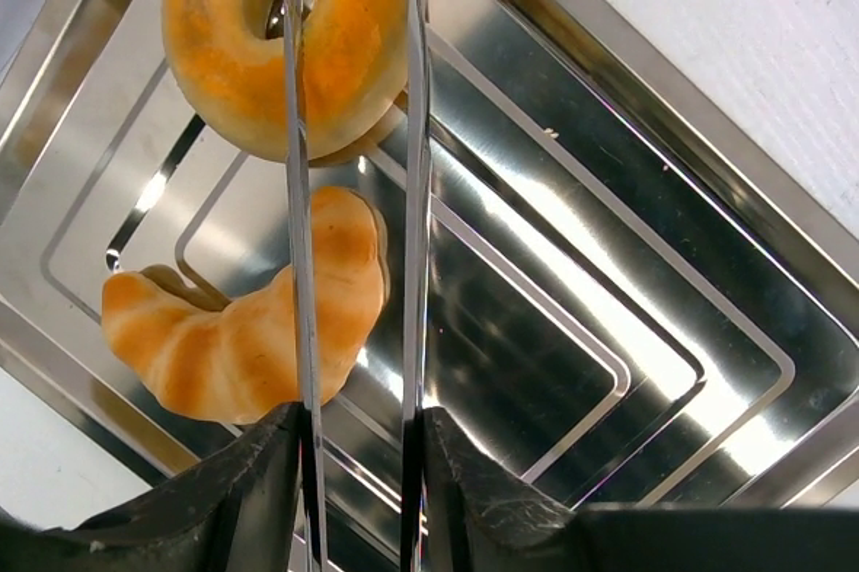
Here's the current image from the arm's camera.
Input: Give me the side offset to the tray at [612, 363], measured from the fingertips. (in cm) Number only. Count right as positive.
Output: 9.7
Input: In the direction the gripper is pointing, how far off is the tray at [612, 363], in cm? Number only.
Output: 6.1
